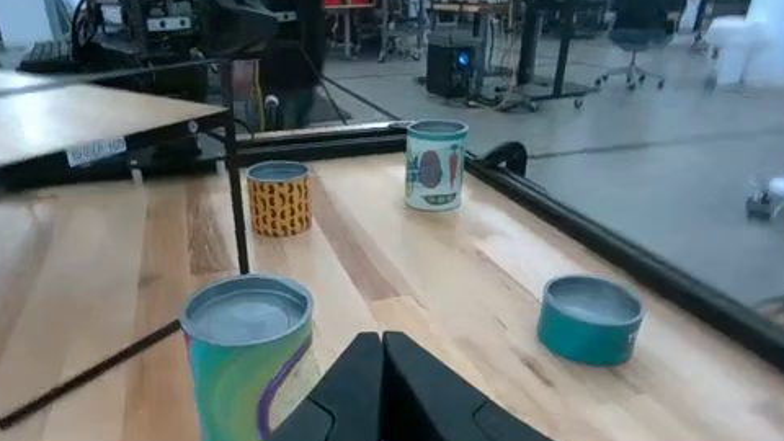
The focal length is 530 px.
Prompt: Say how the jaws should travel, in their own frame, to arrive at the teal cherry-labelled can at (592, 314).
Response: Right by 0.163 m / down by 0.103 m / forward by 0.229 m

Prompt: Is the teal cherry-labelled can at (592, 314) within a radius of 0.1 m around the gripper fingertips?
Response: No

